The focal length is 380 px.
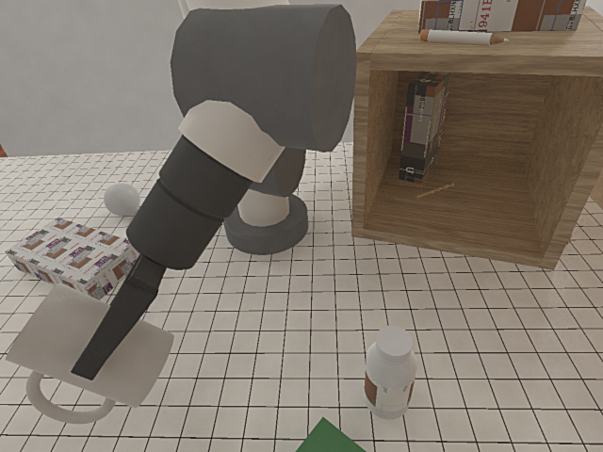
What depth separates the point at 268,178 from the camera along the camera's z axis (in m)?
0.469

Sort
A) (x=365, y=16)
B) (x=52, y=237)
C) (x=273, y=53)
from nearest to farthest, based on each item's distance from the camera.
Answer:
1. (x=273, y=53)
2. (x=52, y=237)
3. (x=365, y=16)

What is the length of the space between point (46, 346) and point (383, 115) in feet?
1.641

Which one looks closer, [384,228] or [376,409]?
[376,409]

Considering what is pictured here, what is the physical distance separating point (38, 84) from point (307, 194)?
99.9 cm

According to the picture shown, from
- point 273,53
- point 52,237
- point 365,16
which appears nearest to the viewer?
point 273,53

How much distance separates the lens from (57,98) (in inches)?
45.67

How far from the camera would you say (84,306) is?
12.39 inches

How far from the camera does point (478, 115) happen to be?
653mm

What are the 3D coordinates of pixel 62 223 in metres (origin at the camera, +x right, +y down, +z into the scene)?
(-0.369, -0.004, 0.584)

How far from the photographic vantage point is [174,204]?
27.9cm

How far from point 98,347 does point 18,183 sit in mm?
683

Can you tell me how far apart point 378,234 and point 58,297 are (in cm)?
39.7

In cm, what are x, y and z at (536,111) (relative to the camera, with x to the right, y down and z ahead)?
(38.6, -18.8, 62.0)

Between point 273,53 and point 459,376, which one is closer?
point 273,53

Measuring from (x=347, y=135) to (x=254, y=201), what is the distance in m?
0.747

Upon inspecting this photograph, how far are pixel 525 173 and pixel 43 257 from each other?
75.9cm

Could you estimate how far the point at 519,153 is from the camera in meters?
0.668

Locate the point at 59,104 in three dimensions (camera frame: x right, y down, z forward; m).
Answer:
(-0.749, -0.378, 1.171)

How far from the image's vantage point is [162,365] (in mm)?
325

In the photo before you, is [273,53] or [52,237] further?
[52,237]

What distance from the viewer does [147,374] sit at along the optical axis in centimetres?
31.8

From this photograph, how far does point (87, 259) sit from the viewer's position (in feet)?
1.679
